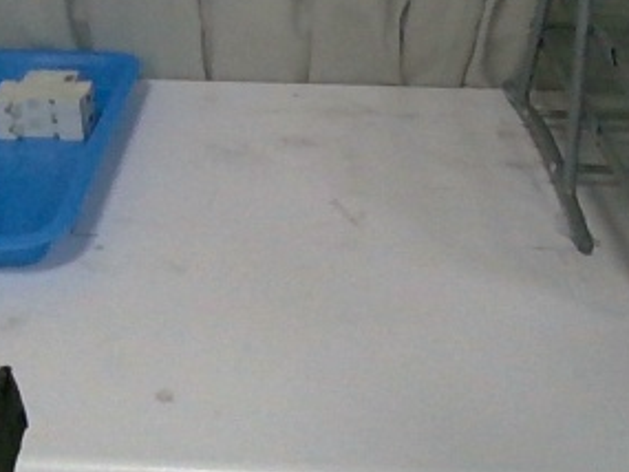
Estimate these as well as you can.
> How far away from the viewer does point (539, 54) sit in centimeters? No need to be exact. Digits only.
72
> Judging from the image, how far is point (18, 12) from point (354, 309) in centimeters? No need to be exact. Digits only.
42
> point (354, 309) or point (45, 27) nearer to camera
point (354, 309)
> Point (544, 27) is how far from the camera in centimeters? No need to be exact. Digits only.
70
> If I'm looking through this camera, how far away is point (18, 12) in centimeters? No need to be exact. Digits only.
74
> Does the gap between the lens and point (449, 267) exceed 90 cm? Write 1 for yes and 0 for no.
0
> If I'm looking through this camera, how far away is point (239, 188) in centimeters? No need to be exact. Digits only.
65
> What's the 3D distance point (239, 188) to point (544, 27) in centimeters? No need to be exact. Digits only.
28
